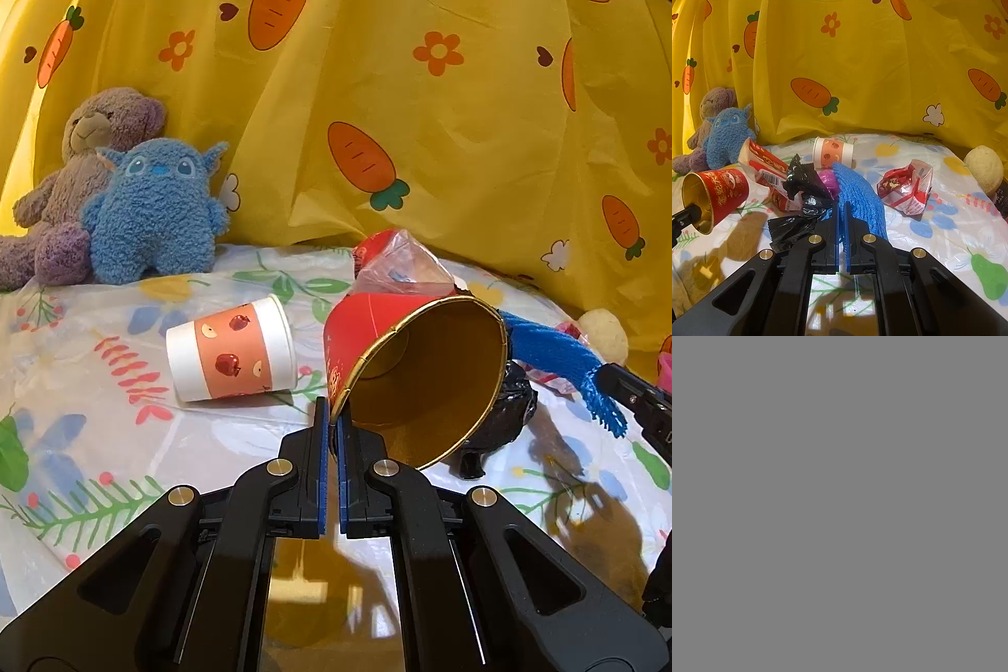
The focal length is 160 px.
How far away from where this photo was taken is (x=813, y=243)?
7.3 cm

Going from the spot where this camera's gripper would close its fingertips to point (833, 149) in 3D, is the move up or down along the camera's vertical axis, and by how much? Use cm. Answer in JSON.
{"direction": "up", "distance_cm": 7.5}

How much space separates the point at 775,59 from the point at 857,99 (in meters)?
0.26

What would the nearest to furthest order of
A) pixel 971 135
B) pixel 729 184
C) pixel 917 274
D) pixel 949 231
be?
1. pixel 917 274
2. pixel 729 184
3. pixel 949 231
4. pixel 971 135

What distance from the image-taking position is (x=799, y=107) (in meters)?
0.47

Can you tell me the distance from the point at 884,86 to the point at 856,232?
1.173ft

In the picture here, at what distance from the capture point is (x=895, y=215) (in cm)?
22.4

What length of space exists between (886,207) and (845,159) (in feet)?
0.44

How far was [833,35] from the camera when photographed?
0.33 m

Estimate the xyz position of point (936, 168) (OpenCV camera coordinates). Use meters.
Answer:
(0.208, -0.001, 0.301)

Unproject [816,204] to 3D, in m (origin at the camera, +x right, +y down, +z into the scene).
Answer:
(-0.028, 0.043, 0.186)

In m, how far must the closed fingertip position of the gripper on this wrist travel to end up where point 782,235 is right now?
0.07

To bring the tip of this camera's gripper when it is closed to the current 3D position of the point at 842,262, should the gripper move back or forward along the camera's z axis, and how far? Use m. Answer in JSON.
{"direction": "forward", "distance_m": 0.037}

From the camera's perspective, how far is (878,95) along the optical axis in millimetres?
363

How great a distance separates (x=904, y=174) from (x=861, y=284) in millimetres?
163

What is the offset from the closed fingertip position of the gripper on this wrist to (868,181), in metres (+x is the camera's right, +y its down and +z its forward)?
(0.055, -0.012, 0.180)

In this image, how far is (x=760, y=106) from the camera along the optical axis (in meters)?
0.40

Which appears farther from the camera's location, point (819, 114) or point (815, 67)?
point (819, 114)

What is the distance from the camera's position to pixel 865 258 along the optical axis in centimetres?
6.7

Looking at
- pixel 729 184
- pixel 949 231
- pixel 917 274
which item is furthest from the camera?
pixel 949 231

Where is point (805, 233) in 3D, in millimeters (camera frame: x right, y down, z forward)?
(-37, 69, 156)

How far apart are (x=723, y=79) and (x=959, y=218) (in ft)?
2.85

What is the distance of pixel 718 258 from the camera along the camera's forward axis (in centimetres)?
15.8

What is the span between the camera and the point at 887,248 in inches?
2.70

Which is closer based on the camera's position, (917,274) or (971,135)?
(917,274)

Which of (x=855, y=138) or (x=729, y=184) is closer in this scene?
(x=729, y=184)

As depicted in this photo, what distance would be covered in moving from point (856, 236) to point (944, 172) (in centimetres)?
29.4
